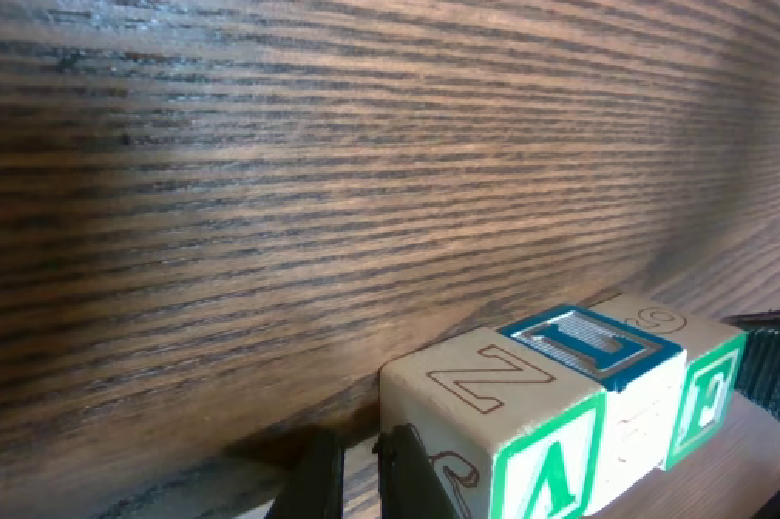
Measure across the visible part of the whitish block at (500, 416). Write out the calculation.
Actual size ≈ 4.1 cm
Edges: (440, 343), (581, 514)
Size in pixels = √((581 - 440)² + (514 - 343)²) = 222 px
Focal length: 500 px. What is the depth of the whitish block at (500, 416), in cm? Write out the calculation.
Distance = focal length × actual size / size in pixels = 500 × 4.1 / 222 = 9.2 cm
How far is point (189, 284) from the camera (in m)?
0.073
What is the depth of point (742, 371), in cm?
12.9
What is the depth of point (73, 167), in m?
0.061
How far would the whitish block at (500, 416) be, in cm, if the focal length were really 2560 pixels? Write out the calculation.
Distance = focal length × actual size / size in pixels = 2560 × 4.1 / 222 = 47.3 cm
